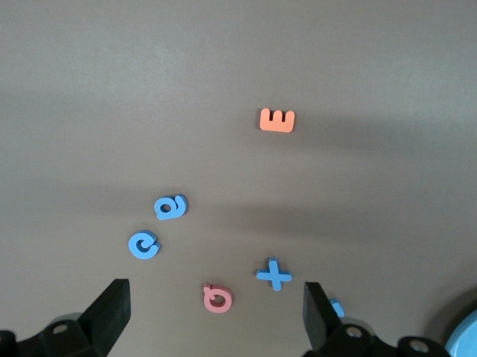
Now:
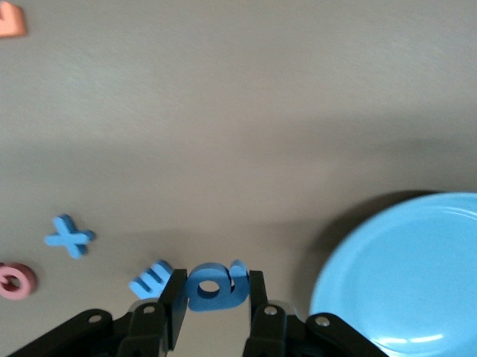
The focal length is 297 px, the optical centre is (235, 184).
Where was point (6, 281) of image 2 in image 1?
[214, 298]
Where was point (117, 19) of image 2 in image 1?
[363, 132]
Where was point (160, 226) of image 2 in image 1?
[344, 275]
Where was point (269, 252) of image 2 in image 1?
[417, 305]
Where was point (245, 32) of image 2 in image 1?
[451, 157]
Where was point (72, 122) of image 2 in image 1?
[304, 195]
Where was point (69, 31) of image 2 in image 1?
[325, 134]
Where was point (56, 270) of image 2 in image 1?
[251, 295]
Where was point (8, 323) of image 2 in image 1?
[199, 327]
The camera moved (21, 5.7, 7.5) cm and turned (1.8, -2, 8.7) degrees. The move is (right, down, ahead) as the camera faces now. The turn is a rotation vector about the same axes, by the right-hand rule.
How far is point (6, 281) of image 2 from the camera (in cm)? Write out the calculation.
Match in image 1: (214, 298)
Lens distortion: small
Corrected for the turn = (214, 298) rotated by (-1.8, 2, -8.7) degrees = (243, 310)
Disparity in x = 243 - 6 = 237 px
Pixels from centre = 243 - 235 = 8 px
Depth = (focal length × move right - pixels from centre × move ahead) / disparity = (297 × 21 - 8 × 7.5) / 237 = (6237 - 60) / 237 = 6177 / 237 = 26.1 cm
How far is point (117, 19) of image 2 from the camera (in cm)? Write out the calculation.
Match in image 1: (363, 132)
Lens distortion: small
Corrected for the turn = (363, 132) rotated by (-1.8, 2, -8.7) degrees = (366, 121)
Disparity in x = 366 - 117 = 249 px
Pixels from centre = 366 - 235 = 131 px
Depth = (focal length × move right - pixels from centre × move ahead) / disparity = (297 × 21 - 131 × 7.5) / 249 = (6237 - 982.5) / 249 = 5254.5 / 249 = 21.1 cm
